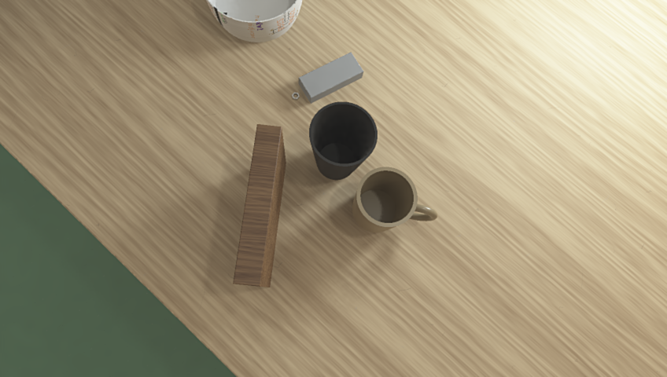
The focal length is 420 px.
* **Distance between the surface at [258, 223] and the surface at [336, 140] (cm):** 20
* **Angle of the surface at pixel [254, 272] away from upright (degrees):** 90
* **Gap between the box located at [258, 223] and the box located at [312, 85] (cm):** 10
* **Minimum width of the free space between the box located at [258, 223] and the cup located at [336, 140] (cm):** 3
